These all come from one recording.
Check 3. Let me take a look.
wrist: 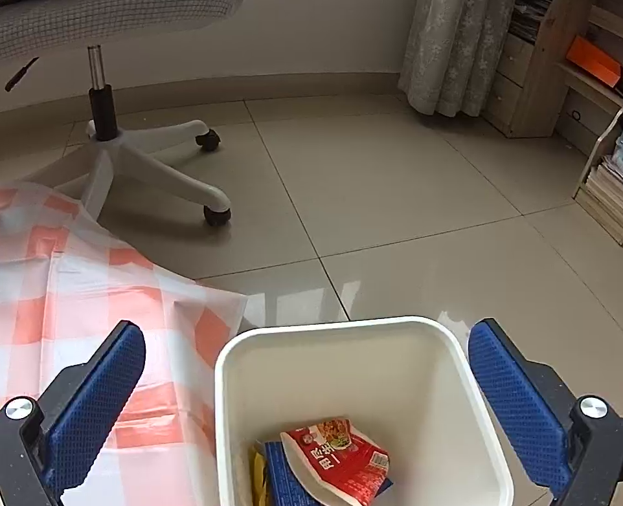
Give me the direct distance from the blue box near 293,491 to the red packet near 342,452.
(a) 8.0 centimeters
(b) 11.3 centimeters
(a)
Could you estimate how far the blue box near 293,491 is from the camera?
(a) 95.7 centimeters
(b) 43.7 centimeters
(b)
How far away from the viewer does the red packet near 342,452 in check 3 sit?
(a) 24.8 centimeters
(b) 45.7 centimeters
(b)
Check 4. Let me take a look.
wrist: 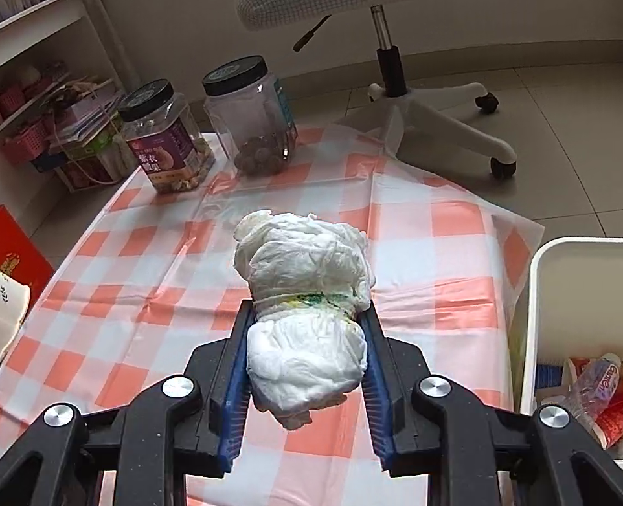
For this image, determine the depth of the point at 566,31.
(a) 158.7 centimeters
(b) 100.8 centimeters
(b)
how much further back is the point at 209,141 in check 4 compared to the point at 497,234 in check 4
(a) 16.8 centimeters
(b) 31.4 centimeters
(b)
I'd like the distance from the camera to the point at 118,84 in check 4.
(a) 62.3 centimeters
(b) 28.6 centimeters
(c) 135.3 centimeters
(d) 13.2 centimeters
(c)
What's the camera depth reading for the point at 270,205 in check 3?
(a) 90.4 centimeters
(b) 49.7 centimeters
(a)
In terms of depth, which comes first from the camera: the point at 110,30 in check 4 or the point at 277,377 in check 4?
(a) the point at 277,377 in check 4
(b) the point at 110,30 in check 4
(a)
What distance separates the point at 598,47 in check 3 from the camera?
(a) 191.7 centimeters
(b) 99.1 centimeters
(b)
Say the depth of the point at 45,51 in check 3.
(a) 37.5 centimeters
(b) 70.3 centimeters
(a)
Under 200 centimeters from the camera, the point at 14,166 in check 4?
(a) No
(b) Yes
(b)
